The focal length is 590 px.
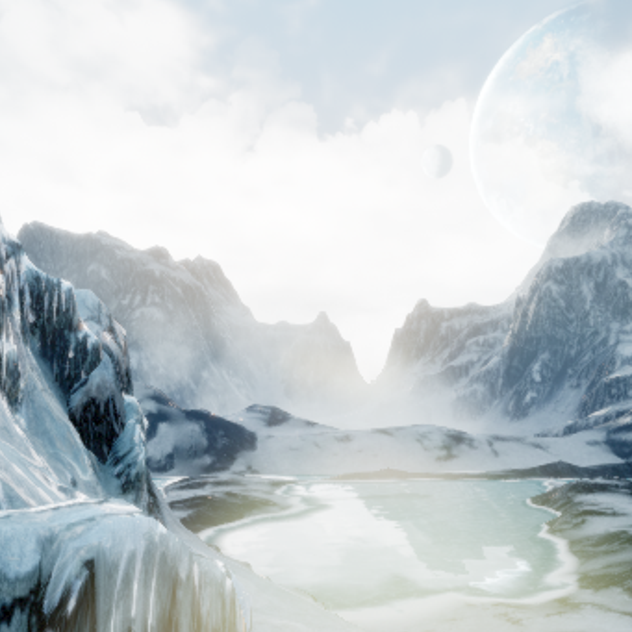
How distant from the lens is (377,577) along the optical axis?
12803 mm

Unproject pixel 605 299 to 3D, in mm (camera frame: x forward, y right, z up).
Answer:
(65485, 32761, 1529)

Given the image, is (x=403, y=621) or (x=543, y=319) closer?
(x=403, y=621)

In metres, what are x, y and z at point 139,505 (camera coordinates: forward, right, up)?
(8.44, -2.51, -2.77)

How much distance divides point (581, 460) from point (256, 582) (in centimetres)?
3677

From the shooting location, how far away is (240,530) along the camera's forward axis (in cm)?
1817

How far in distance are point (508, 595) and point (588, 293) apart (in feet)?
203

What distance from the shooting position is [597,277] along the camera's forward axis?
68108 mm

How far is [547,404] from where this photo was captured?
59466mm

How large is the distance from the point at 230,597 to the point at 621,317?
6860 centimetres

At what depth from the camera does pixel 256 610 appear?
6.34m

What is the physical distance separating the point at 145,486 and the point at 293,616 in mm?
3220

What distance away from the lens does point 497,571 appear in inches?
516

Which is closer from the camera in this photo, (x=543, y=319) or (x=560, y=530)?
(x=560, y=530)

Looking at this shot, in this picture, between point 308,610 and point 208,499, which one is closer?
point 308,610

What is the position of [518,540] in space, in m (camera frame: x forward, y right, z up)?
(16.49, 6.10, -6.78)

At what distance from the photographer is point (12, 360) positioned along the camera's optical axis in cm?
789

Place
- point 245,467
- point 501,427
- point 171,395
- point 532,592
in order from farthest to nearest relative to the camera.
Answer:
point 171,395 → point 501,427 → point 245,467 → point 532,592

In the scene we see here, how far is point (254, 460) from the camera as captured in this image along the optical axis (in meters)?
36.4

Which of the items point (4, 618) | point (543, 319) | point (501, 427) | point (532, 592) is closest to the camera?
point (4, 618)

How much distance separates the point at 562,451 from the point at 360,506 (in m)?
22.9

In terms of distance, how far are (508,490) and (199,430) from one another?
63.2 feet

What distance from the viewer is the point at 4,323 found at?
8.01 m
